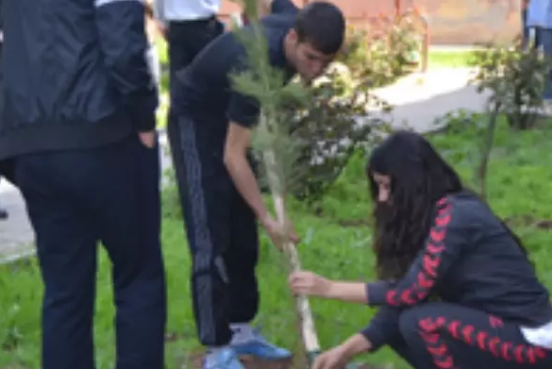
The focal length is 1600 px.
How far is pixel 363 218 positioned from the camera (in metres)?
10.3

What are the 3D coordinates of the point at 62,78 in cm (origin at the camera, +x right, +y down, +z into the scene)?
(-65, -32, 491)

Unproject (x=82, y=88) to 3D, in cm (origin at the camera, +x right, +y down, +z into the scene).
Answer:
(-59, -29, 491)

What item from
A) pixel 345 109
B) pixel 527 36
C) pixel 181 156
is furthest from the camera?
pixel 527 36

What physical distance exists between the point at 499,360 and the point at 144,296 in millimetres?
1196

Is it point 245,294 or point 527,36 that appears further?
point 527,36

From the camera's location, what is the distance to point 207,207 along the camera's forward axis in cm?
610

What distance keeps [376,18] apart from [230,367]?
20106 millimetres

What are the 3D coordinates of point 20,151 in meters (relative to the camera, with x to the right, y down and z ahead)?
(-0.79, -0.10, 4.98)

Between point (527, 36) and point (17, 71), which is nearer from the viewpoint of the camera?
point (17, 71)

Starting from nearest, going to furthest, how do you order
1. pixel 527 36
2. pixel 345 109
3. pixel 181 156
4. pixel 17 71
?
1. pixel 17 71
2. pixel 181 156
3. pixel 345 109
4. pixel 527 36

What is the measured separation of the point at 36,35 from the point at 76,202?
53 cm

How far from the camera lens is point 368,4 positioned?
33240 millimetres

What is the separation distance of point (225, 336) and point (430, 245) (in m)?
1.22

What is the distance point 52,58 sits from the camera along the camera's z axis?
4929 millimetres

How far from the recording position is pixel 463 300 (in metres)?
5.41

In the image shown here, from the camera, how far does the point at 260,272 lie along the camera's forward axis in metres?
8.23

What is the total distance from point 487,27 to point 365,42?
41.5 feet

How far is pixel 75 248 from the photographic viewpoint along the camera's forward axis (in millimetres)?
5079

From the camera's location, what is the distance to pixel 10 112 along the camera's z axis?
5003mm

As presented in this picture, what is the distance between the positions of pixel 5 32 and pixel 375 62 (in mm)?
15302

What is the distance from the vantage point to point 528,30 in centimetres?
2046

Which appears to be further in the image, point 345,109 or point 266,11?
point 345,109
